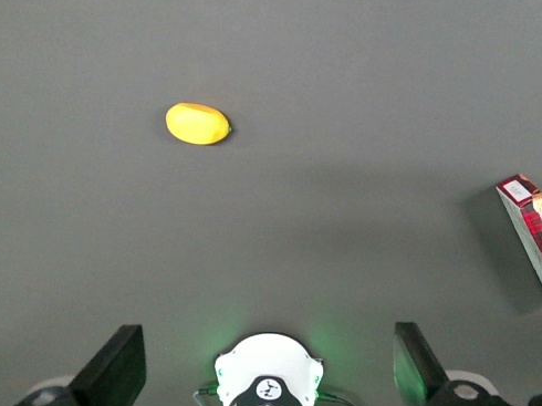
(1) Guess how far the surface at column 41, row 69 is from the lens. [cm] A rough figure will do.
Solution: 60
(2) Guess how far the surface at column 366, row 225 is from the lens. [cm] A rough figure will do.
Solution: 67
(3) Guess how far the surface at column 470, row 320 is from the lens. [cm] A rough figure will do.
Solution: 73
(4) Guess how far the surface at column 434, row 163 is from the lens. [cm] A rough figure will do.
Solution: 62
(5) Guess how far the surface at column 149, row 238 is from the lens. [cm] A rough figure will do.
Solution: 70
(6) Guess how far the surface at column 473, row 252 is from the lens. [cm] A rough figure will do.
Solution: 68
